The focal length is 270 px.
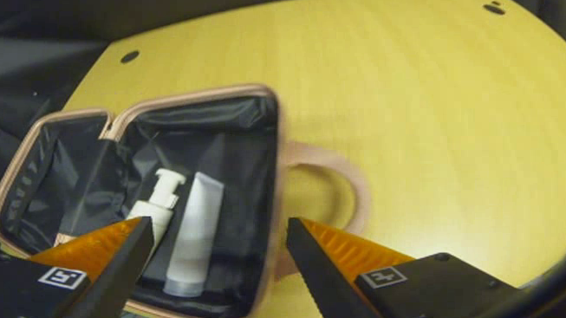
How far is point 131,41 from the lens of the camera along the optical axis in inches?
20.95

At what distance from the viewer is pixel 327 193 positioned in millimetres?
272

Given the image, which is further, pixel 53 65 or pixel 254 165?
pixel 53 65

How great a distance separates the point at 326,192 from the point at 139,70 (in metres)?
0.449

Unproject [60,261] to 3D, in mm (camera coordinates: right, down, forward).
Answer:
(-85, 53, 69)

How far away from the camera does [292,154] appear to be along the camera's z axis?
27.9 cm

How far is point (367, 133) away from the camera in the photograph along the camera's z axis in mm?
296

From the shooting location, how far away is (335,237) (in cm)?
12.9

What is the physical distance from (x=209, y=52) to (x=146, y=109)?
0.688 feet

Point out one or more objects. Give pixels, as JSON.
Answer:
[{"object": "open suitcase", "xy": [142, 193]}]

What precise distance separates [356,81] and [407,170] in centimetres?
15.7

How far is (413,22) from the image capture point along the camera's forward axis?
0.392m

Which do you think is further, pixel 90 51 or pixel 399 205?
pixel 90 51

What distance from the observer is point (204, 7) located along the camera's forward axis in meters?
0.495

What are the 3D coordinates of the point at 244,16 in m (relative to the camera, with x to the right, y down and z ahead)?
(-0.063, -0.345, 0.481)

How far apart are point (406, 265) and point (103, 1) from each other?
2.364 ft

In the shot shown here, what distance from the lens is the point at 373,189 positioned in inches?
10.33

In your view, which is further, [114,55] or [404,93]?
[114,55]
